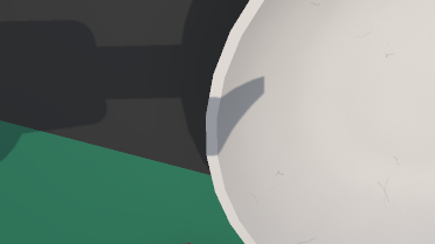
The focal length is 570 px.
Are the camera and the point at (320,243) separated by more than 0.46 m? no
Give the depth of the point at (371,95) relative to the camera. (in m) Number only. 0.185
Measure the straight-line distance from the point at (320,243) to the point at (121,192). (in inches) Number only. 3.0
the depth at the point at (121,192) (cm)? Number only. 21.5
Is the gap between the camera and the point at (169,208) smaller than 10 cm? no
